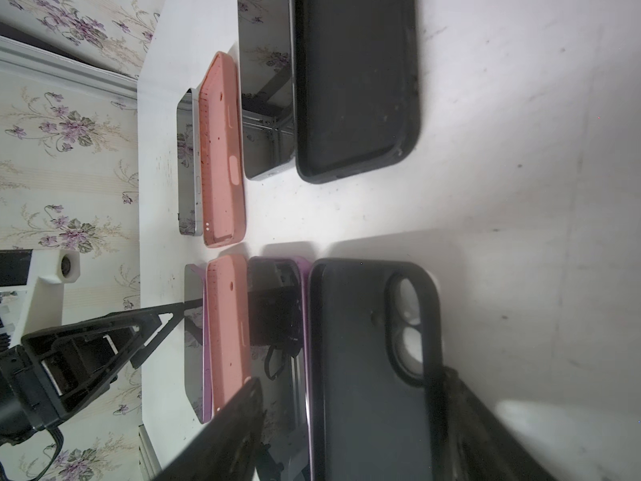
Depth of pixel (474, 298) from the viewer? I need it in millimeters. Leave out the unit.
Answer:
86
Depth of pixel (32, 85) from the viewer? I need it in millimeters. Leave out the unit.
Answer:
612
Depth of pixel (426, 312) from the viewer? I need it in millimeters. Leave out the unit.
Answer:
94
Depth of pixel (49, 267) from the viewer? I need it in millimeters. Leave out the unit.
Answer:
284
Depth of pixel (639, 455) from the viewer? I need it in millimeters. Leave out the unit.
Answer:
57
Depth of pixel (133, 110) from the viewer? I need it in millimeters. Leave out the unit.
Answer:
707
